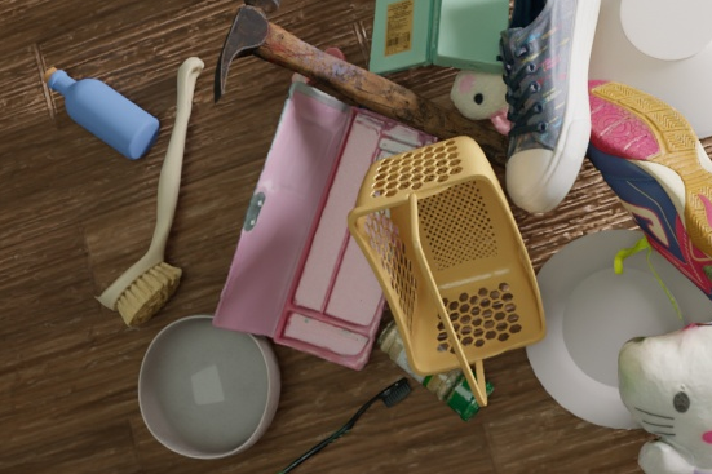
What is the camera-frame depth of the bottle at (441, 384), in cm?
107.6
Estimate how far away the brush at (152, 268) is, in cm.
116.4
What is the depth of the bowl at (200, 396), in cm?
111.1
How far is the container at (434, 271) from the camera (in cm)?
99.5
